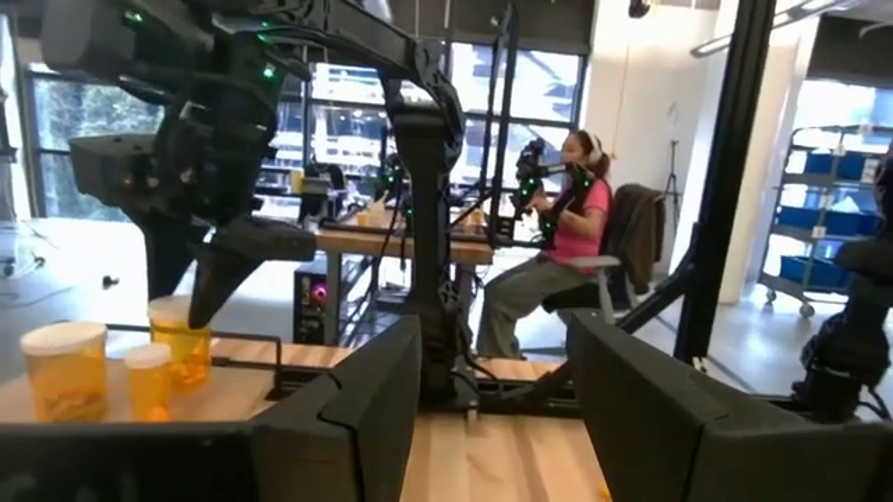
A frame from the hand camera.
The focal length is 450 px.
How far left or right of the fingertips is the white cap near <60, 339>? Answer in centimetres. Just the number. Use signs: + is right.
-27.5
how far do I still have to push forward to be even with the white cap near <60, 339>
Answer in centimetres. Just the number.
16.7
